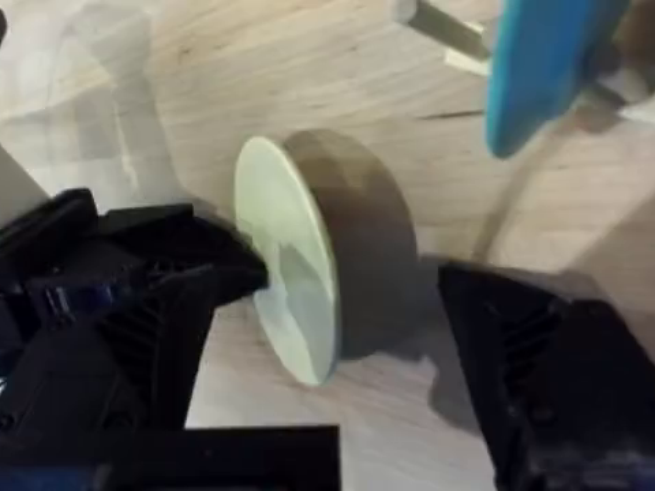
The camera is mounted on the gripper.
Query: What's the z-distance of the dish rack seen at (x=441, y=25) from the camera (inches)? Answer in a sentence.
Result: Along the camera's viewing axis, the dish rack seen at (x=441, y=25) is 5.3 inches out.
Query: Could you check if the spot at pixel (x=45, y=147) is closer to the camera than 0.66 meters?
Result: Yes
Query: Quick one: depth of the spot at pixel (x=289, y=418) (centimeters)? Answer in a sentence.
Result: In camera coordinates, the spot at pixel (x=289, y=418) has a depth of 28.1 centimeters.
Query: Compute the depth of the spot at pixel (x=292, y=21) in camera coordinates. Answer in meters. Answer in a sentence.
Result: The camera sees the spot at pixel (x=292, y=21) at a depth of 0.239 meters.
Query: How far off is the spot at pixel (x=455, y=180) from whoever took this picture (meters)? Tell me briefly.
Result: The depth of the spot at pixel (x=455, y=180) is 0.201 meters.
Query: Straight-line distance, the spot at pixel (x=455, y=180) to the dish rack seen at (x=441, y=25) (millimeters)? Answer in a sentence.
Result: The 3D distance between the spot at pixel (x=455, y=180) and the dish rack seen at (x=441, y=25) comes to 77 millimeters.
